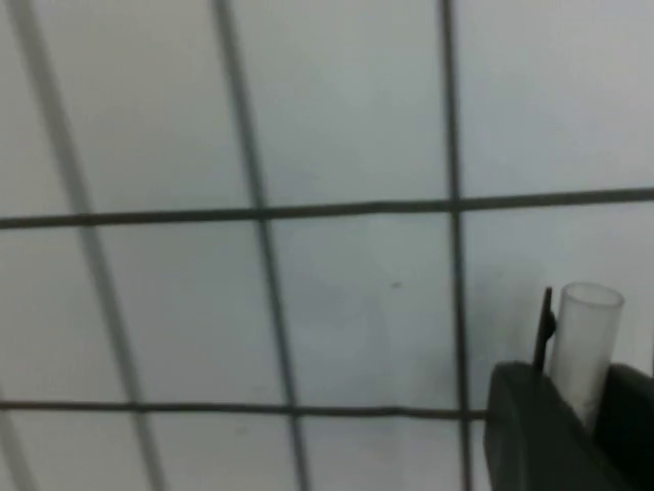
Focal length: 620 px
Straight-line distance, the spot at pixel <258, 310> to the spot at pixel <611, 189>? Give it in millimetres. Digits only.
111
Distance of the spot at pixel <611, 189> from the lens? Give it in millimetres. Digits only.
168
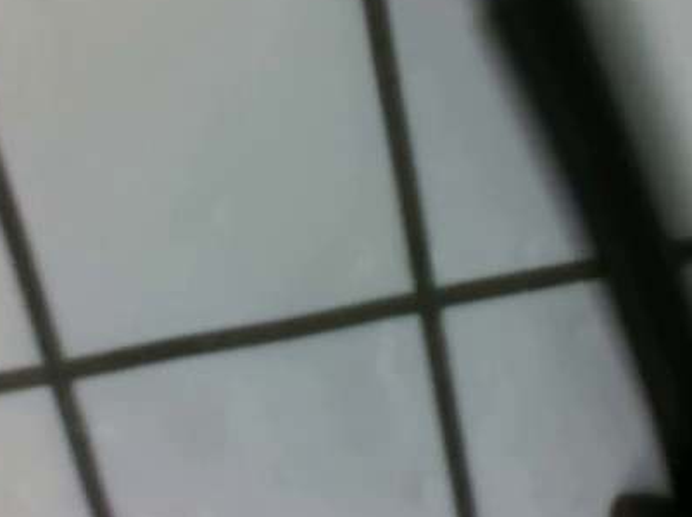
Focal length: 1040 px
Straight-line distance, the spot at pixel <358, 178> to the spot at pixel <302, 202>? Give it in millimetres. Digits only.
7
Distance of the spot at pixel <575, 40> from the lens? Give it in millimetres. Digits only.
113
